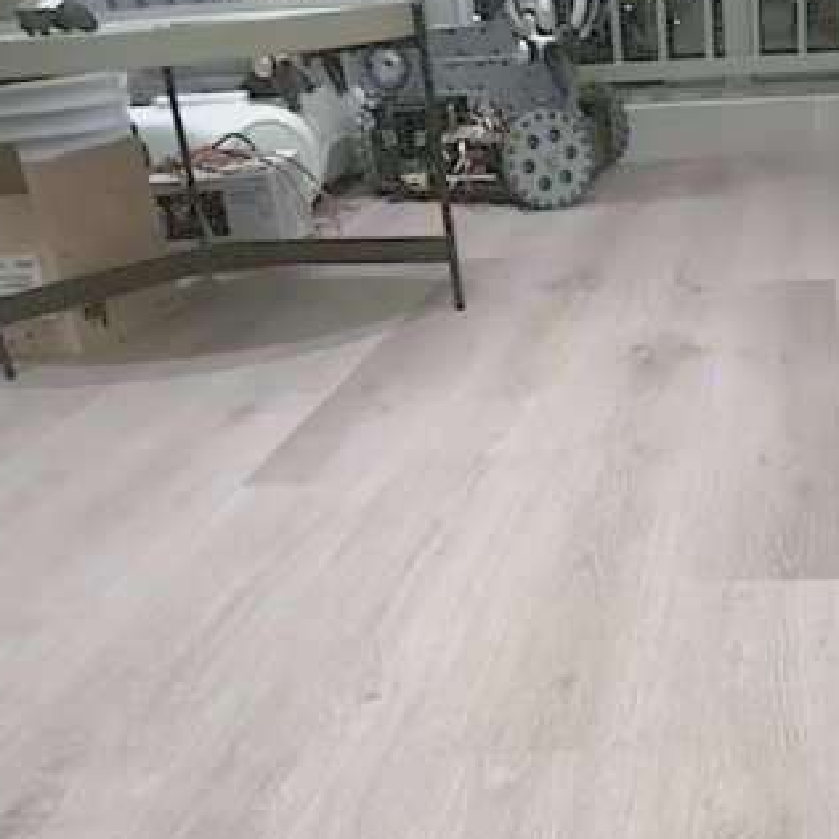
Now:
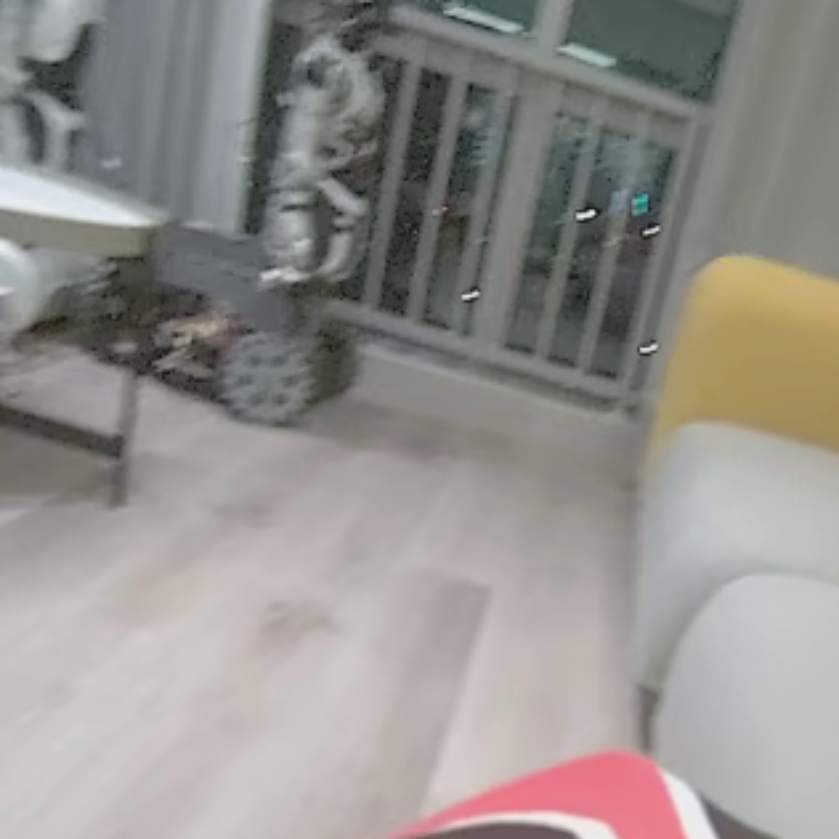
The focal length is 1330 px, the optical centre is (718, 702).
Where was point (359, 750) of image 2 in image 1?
[770, 442]
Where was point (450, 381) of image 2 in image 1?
[719, 109]
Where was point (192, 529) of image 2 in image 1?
[535, 308]
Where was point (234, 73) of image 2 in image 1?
out of view
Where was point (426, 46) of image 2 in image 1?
out of view
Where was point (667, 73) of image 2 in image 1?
out of view
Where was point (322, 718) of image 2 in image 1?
[726, 422]
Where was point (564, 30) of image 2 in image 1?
out of view
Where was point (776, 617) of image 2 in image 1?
out of view
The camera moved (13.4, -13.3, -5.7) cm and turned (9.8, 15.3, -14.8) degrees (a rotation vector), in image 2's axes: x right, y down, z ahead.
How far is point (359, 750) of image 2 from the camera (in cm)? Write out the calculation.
In image 1: (770, 442)
Lens distortion: small
With the camera's turn undone = (770, 442) rotated by (-9.8, -15.3, 14.8) degrees = (451, 644)
Parallax in y = 644 - 750 = -106 px
Pixels from centre = 644 - 702 = -58 px
Depth = (focal length × move down - pixels from centre × move ahead) / parallax = (1330 × (-13.3) - (-58) × (-5.7)) / (-106) = (-17689 - 330.6) / (-106) = -18019.6 / (-106) = 170.0 cm
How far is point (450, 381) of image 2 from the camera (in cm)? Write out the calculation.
In image 1: (719, 109)
Lens distortion: small
With the camera's turn undone = (719, 109) rotated by (-9.8, -15.3, 14.8) degrees = (489, 328)
Parallax in y = 328 - 381 = -53 px
Pixels from centre = 328 - 702 = -374 px
Depth = (focal length × move down - pixels from centre × move ahead) / parallax = (1330 × (-13.3) - (-374) × (-5.7)) / (-53) = (-17689 - 2131.8) / (-53) = -19820.8 / (-53) = 374.0 cm
